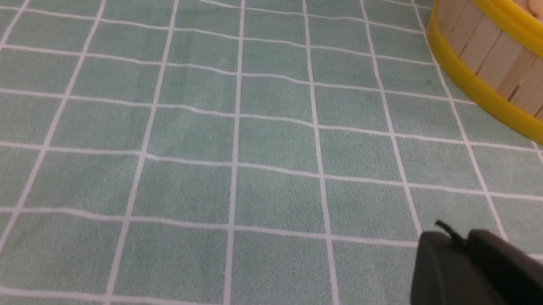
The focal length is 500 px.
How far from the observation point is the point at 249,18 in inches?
14.62

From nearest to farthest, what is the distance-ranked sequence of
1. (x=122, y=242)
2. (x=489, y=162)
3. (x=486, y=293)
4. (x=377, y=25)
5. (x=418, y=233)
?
(x=486, y=293) < (x=122, y=242) < (x=418, y=233) < (x=489, y=162) < (x=377, y=25)

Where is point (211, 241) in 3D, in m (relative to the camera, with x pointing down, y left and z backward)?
(0.042, 0.028, -0.234)

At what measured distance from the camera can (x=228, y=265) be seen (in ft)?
0.75

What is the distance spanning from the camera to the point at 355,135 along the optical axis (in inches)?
12.00

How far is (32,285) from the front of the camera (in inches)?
8.05

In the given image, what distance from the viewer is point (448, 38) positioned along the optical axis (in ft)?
1.19

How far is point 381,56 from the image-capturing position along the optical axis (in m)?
0.37

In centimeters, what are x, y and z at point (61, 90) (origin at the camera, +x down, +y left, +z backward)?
(-3.5, 12.0, -28.4)

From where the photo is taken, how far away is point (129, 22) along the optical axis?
13.41 inches

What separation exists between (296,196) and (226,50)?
0.13 meters

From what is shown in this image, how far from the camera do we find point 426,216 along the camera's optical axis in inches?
10.69

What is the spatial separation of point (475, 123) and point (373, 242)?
5.26 inches

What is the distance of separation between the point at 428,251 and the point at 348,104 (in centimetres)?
22.2

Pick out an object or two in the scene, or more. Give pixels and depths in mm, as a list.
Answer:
- steamer [510,76]: 317 mm

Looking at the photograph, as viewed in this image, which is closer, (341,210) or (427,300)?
(427,300)

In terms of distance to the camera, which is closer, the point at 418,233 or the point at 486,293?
the point at 486,293

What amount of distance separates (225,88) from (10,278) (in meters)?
0.16
